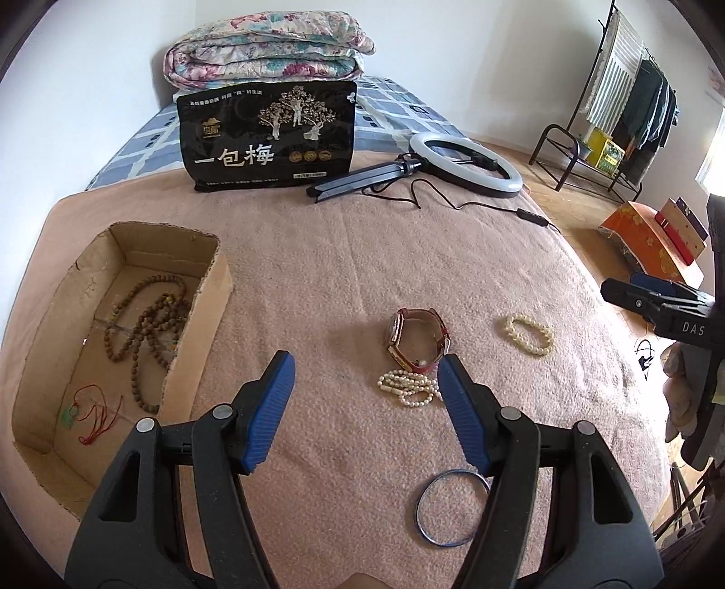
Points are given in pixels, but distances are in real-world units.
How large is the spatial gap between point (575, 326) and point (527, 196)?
0.33 meters

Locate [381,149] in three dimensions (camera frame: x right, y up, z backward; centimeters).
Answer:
(3.6, 27.3, -51.7)

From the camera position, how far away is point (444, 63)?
45.68 inches

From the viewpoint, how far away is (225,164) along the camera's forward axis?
0.31 meters

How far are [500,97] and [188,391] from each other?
203.7 cm

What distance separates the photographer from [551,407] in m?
0.22

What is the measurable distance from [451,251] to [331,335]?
189 mm

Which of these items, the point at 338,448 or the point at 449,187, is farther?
the point at 449,187

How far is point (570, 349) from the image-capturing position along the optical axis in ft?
0.88

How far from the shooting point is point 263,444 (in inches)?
2.92

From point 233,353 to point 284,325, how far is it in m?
0.05

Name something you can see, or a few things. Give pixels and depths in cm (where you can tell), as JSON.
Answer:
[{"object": "green pendant", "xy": [89, 415]}, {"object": "small pearl strand", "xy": [408, 385]}, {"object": "folded floral quilt", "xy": [268, 55], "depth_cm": 66.0}, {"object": "ring light", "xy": [467, 166]}, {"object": "clothes rack", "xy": [630, 104]}, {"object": "thin blue bangle", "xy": [453, 508]}]

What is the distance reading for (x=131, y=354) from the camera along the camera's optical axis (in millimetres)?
184

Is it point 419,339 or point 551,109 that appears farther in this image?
point 551,109

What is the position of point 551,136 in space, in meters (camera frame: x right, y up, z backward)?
(1.343, 1.067, -1.456)

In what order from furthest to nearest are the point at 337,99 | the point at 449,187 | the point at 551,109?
the point at 551,109, the point at 449,187, the point at 337,99

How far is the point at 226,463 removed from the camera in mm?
53

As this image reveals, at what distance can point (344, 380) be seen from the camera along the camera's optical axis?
0.714ft
